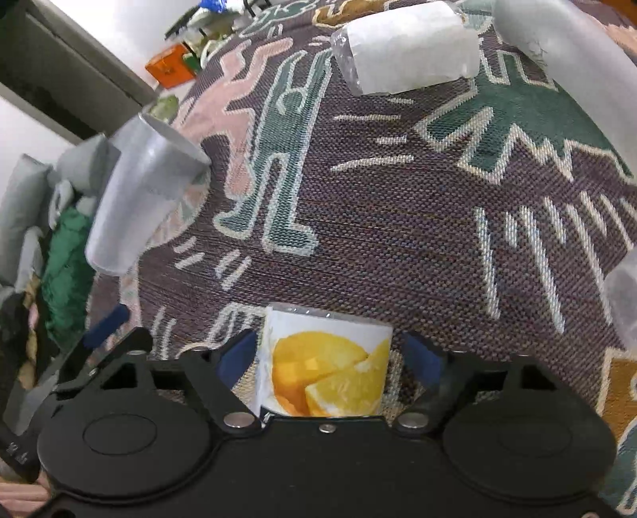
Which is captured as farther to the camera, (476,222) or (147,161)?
(147,161)

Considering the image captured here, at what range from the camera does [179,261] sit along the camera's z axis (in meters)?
0.228

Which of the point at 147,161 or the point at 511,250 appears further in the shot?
the point at 147,161

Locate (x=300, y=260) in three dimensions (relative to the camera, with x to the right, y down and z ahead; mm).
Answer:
(-16, -2, 187)

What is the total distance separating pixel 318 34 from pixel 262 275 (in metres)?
0.272

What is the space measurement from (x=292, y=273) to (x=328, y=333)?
0.277ft

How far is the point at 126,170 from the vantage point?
0.650 ft

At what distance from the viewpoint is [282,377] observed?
0.106 m

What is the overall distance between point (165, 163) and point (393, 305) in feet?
0.642

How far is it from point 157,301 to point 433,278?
218 millimetres

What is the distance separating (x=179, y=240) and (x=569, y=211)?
0.956ft

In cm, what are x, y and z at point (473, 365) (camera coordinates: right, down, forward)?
(4.5, 3.1, 8.0)

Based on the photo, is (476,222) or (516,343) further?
(476,222)

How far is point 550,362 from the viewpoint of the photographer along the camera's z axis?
11.6 cm

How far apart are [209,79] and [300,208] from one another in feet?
0.896

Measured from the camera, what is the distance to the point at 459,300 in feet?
0.478

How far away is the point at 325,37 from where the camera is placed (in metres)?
0.252

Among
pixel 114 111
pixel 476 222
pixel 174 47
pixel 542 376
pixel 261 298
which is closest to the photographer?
pixel 542 376

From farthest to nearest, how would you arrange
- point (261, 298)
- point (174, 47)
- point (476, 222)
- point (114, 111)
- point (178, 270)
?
point (114, 111) > point (174, 47) > point (178, 270) > point (261, 298) > point (476, 222)

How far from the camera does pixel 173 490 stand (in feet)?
0.111

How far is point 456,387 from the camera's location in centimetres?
6.7

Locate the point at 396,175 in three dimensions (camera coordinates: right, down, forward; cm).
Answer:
(4.5, -5.7, 18.0)

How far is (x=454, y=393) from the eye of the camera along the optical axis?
0.065 meters
